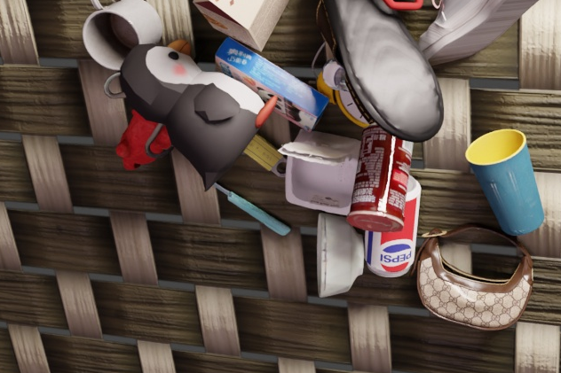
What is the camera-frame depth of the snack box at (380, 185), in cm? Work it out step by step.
Edges: (380, 126), (361, 230)
Actual size across the line of sight ≈ 13.3 cm
Apparent size = √((380 − 361)² + (230 − 126)²) = 106 px
Focal length ≈ 810 px
Distance from the camera = focal length × actual size ÷ apparent size = 810 × 13.3 ÷ 106 = 101.6 cm
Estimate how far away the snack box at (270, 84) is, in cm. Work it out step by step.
Edges: (216, 51), (320, 116)
Actual size across the line of sight ≈ 16.0 cm
Apparent size = √((320 − 216)² + (116 − 51)²) = 123 px
Distance from the camera = focal length × actual size ÷ apparent size = 810 × 16.0 ÷ 123 = 105.4 cm
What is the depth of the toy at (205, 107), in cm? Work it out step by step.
Edges: (113, 75), (250, 141)
Actual size across the line of sight ≈ 18.7 cm
Apparent size = √((250 − 113)² + (141 − 75)²) = 152 px
Distance from the camera = focal length × actual size ÷ apparent size = 810 × 18.7 ÷ 152 = 99.7 cm
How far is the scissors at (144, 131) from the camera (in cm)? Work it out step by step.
Edges: (172, 41), (147, 164)
Actual size across the line of sight ≈ 16.9 cm
Apparent size = √((172 − 147)² + (164 − 41)²) = 126 px
Distance from the camera = focal length × actual size ÷ apparent size = 810 × 16.9 ÷ 126 = 108.6 cm
